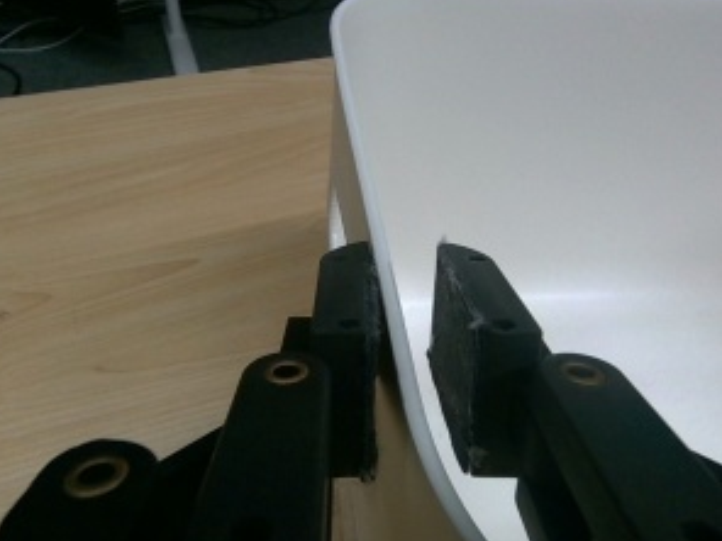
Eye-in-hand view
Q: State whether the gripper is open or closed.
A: The gripper is open, with a gap between its jaws.
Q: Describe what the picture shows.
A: A black two-jawed gripper straddles the rim of a white plastic tub sitting on a light wooden table, with some cables on the dark floor behind.
Q: Would you say the spot at [120, 261] is behind the spot at [45, 32], depth-wise, from the camera's view?
A: nope
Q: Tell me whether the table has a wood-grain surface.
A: Yes, it does.
Q: Let me know the depth of the spot at [54, 310]. [centimetres] Reply in plain English.
A: I'd say 25.0cm.
Q: Is the spot at [684, 269] nearer to the camera than the spot at [423, 159], or the other way round? Reply in plain English.
A: The spot at [423, 159] sits closer.
Q: The spot at [86, 247] vs the tub wall @ [628, 164], which is nearer the lens? Reply in plain English.
A: The tub wall @ [628, 164], it seems.
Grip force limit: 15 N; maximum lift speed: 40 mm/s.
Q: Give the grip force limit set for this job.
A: The grip force limit is 15 N.
